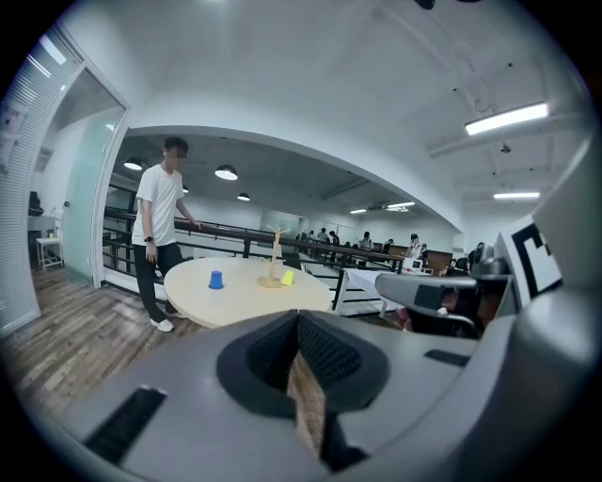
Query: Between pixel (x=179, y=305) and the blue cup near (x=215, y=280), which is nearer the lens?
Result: pixel (x=179, y=305)
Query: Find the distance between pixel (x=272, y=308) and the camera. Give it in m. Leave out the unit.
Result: 0.568
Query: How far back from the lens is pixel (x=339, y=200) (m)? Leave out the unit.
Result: 6.558
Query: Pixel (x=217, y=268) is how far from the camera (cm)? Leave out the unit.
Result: 89.0
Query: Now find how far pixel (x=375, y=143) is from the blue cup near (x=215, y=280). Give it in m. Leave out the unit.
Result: 2.673
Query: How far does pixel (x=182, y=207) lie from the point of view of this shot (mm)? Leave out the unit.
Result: 1247
